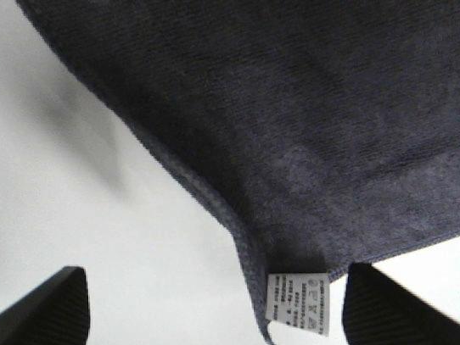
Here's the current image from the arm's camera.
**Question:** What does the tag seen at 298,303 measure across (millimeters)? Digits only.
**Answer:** 25

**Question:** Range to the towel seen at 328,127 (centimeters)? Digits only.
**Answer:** 15.3

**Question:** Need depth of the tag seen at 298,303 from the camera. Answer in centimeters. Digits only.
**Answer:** 17.4

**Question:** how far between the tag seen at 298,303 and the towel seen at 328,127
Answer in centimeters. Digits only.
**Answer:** 7.4

